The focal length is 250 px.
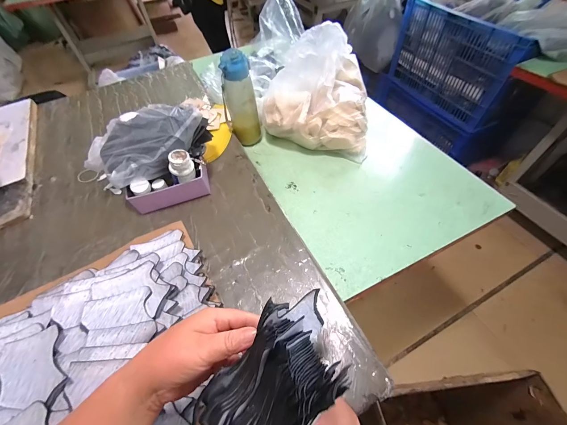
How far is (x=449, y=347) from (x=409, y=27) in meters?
1.46

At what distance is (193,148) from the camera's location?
1.892 feet

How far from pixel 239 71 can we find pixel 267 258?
1.457 ft

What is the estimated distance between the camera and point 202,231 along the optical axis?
1.781ft

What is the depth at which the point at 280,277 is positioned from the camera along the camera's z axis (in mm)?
463

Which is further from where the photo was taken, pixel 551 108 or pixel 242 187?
pixel 551 108

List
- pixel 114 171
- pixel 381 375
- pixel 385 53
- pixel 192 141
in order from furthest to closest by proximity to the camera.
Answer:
pixel 385 53, pixel 192 141, pixel 114 171, pixel 381 375

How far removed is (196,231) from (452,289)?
1268 mm

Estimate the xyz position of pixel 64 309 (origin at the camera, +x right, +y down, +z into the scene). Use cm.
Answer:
(-35.5, 15.7, 41.0)

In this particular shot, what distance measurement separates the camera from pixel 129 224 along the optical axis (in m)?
0.57

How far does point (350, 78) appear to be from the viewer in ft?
2.47

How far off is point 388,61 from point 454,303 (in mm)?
1346

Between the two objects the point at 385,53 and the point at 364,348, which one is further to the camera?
the point at 385,53

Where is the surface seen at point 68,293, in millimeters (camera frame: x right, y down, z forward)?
(-360, 136, 426)

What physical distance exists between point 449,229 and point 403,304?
77.4 centimetres

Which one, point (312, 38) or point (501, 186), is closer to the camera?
point (312, 38)

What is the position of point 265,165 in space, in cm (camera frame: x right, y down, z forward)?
(-5.0, -13.0, 70.8)

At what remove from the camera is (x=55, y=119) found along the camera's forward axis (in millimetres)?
845

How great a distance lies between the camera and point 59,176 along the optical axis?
0.69 metres

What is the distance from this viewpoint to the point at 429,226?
1.830 feet

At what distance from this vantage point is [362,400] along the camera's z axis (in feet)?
1.13

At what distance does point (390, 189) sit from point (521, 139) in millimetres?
1230

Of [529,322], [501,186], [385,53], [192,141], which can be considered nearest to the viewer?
[192,141]
